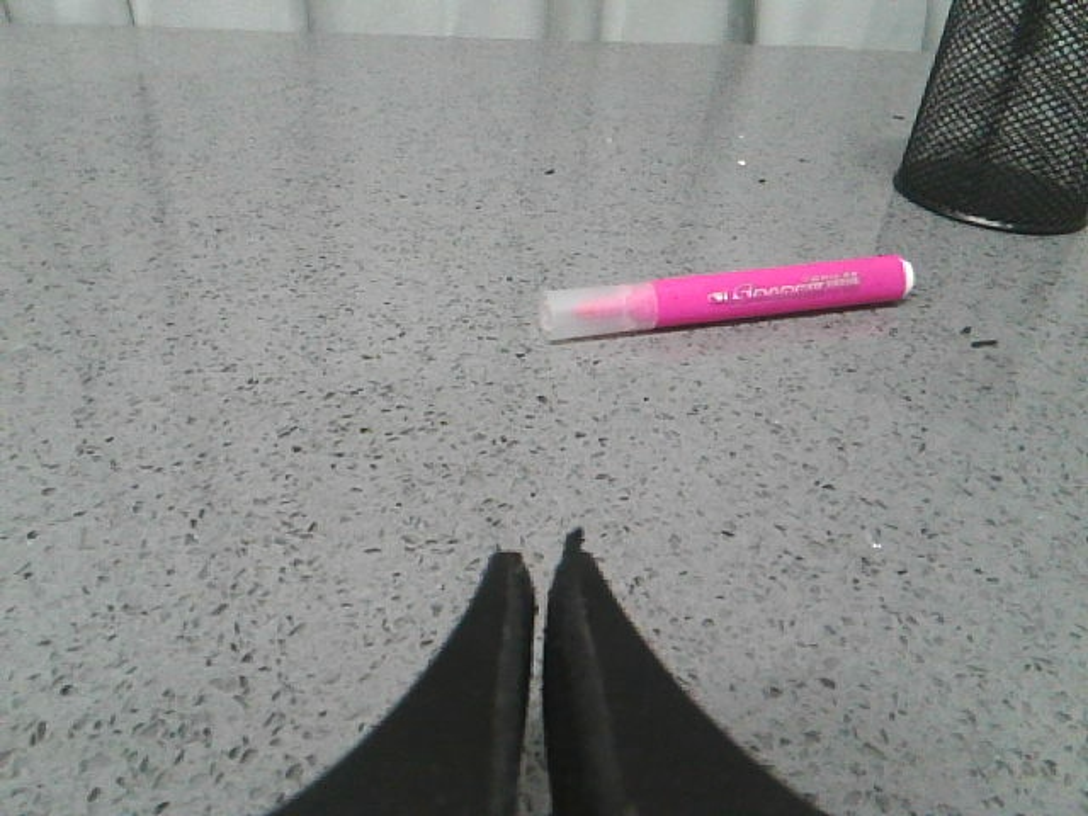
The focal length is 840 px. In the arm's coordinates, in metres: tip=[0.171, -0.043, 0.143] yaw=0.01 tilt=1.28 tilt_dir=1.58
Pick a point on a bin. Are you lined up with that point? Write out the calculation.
Bin: at (1003, 119)
Where the gripper would land, going straight down: (529, 780)
Error right in the image ~ 0.182 m
Error up in the image ~ 0.252 m
Image right, in the arm's axes = (cos(yaw), sin(yaw)) = (cos(0.01), sin(0.01)) = (1.000, 0.010)
Image up, in the arm's axes = (-sin(yaw), cos(yaw)) = (-0.010, 1.000)
Move = error right * image right + error up * image up = 0.182 * (1.000, 0.010) + 0.252 * (-0.010, 1.000) = (0.179, 0.254) m
Target = tip + move = (0.171, -0.043) + (0.179, 0.254) = (0.350, 0.211) m
Length of the move = sqrt(0.179**2 + 0.254**2) = 0.311 m
Lined up (within 0.02 m)? 0.311 >= 0.02, so no
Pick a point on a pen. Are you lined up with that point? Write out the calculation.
Pen: at (731, 298)
Where the gripper would land, going straight down: (529, 780)
Error right in the image ~ 0.062 m
Error up in the image ~ 0.154 m
Image right, in the arm's axes = (cos(yaw), sin(yaw)) = (cos(0.01), sin(0.01)) = (1.000, 0.010)
Image up, in the arm's axes = (-sin(yaw), cos(yaw)) = (-0.010, 1.000)
Move = error right * image right + error up * image up = 0.062 * (1.000, 0.010) + 0.154 * (-0.010, 1.000) = (0.060, 0.155) m
Target = tip + move = (0.171, -0.043) + (0.060, 0.155) = (0.231, 0.112) m
Length of the move = sqrt(0.060**2 + 0.155**2) = 0.166 m
Lined up (within 0.02 m)? 0.166 >= 0.02, so no
